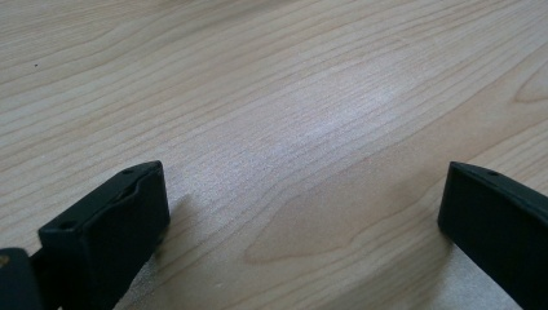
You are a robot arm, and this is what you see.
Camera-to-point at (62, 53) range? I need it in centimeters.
13.3

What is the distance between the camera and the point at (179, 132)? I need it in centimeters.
11.4

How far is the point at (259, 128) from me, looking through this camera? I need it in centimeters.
11.4

